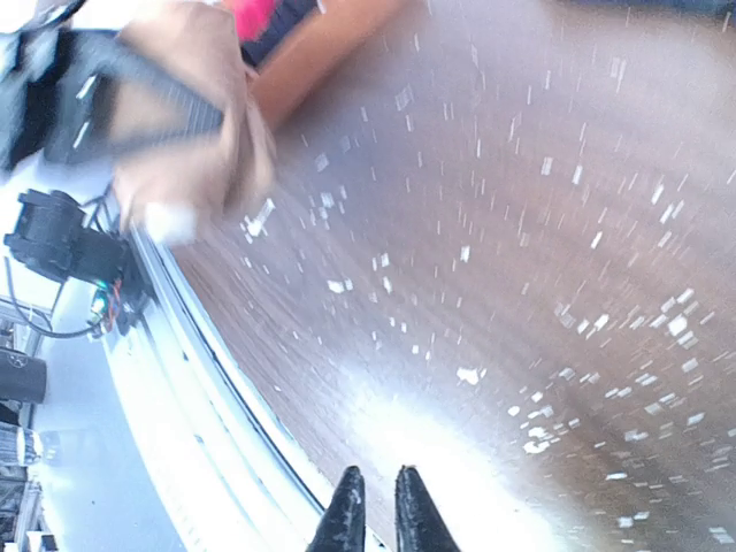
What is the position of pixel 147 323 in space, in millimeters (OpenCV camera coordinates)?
(-233, 52, 356)

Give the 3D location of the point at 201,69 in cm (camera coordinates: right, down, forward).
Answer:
(-7.4, -8.8, 14.2)

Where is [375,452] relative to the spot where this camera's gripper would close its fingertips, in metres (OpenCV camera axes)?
(0.000, 0.046, 0.111)

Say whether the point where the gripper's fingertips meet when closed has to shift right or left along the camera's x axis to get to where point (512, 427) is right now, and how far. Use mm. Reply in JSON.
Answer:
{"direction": "right", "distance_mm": 67}

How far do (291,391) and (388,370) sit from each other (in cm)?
7.1

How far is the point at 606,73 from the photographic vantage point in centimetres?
20.0

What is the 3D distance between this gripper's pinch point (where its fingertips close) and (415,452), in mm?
111

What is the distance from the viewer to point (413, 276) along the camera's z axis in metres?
0.226

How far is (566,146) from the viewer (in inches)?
7.96

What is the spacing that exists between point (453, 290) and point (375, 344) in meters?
0.055

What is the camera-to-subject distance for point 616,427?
0.487ft

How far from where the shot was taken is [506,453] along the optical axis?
170 mm

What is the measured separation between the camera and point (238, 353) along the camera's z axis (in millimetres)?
277

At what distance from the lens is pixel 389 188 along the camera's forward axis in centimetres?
25.5

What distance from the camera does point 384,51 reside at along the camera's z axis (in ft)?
1.002

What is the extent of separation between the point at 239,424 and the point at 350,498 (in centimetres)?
21.4

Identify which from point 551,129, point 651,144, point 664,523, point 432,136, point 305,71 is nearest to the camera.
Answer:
point 664,523

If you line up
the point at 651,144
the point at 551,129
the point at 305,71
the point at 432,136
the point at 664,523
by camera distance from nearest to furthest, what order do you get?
the point at 664,523 → the point at 651,144 → the point at 551,129 → the point at 432,136 → the point at 305,71

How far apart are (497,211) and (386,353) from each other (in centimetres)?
10.3

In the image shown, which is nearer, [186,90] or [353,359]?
[186,90]

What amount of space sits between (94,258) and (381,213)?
1.109 ft

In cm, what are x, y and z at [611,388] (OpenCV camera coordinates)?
(11.2, 5.4, 15.6)

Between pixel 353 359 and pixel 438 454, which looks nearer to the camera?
pixel 438 454

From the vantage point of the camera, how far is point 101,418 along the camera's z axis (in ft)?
1.177

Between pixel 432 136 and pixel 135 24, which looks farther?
pixel 432 136

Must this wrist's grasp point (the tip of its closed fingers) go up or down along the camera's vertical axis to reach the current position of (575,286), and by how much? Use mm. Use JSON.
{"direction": "up", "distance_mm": 48}

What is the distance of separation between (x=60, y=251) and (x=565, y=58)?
1.571 ft
